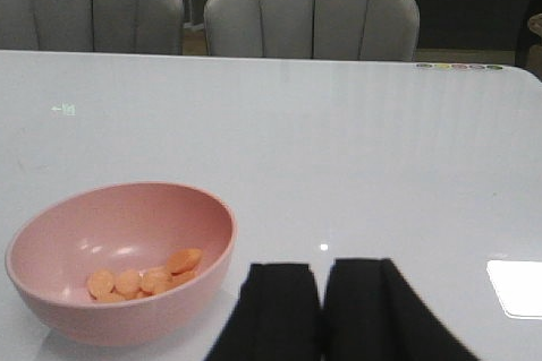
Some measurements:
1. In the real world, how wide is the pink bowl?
12.9 cm
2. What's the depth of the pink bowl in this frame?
40.0 cm
